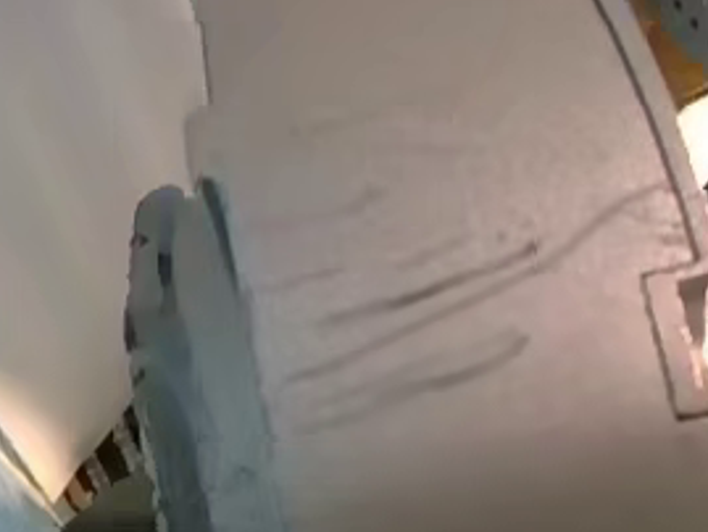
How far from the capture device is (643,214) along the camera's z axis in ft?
0.240

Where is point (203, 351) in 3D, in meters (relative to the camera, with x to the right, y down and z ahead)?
(-0.011, 0.006, 0.073)

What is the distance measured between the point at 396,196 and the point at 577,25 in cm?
2.3

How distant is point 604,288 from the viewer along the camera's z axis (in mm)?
71

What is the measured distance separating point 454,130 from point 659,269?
0.018 m

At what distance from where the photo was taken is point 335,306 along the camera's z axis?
0.069 metres

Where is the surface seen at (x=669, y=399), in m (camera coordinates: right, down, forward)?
(0.021, 0.009, 0.067)

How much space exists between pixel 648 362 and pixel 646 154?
17 mm

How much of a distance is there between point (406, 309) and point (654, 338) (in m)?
0.017

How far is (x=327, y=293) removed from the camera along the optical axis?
70 mm

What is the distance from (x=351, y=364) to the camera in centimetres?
6.8

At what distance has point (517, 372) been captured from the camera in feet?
0.223

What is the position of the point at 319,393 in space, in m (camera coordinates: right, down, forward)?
(-0.002, 0.008, 0.067)

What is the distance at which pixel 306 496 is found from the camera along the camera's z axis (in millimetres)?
65

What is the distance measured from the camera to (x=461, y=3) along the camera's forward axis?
0.282ft

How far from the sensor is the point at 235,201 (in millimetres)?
73
